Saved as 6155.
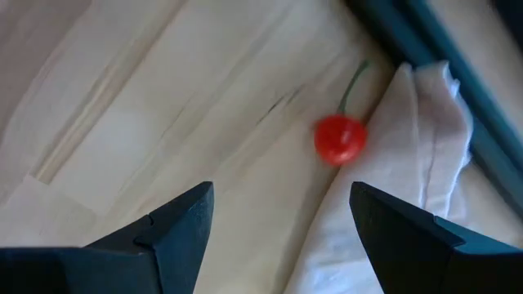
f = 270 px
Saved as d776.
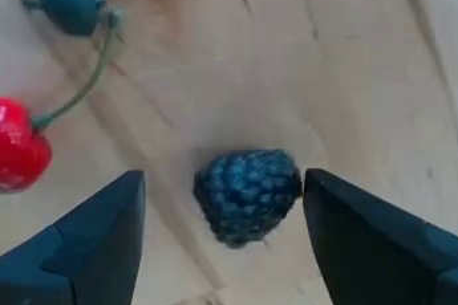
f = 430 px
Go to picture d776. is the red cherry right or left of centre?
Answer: left
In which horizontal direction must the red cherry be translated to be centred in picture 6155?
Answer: left
